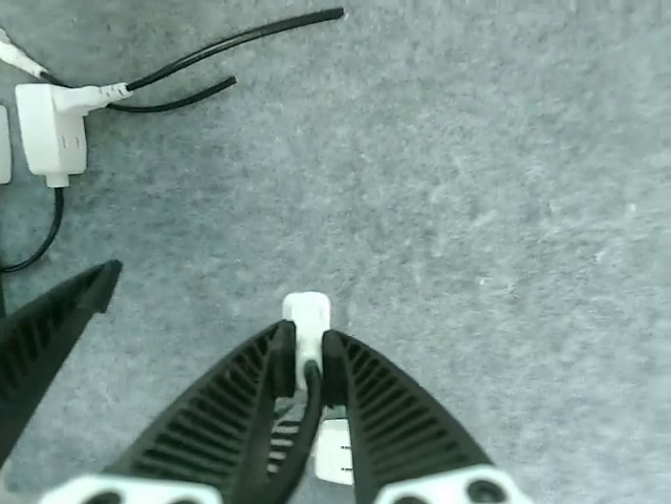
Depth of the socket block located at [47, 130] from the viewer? Roughly 26.6 cm
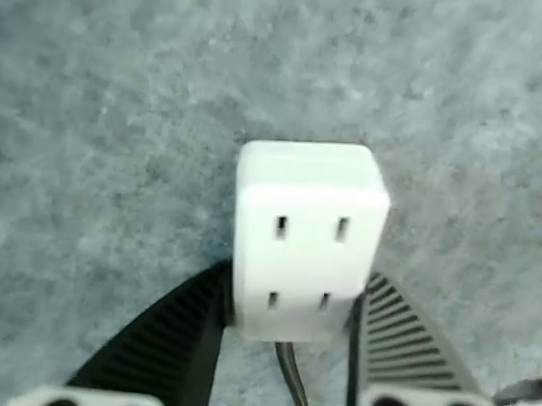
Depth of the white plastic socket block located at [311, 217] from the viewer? Roughly 9.4 cm
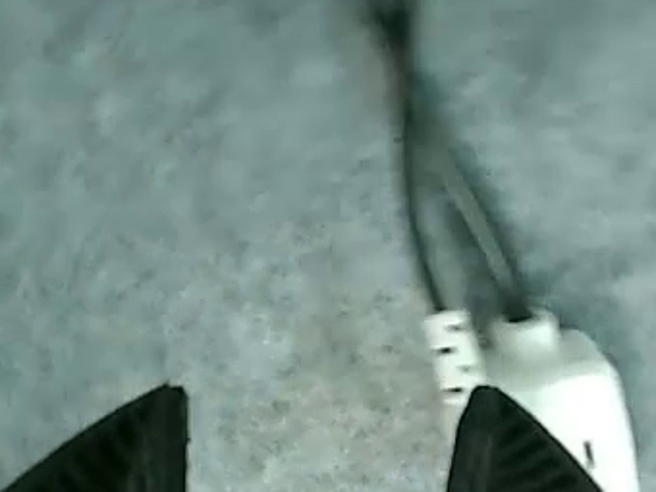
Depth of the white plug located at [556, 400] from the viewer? Roughly 16.9 cm
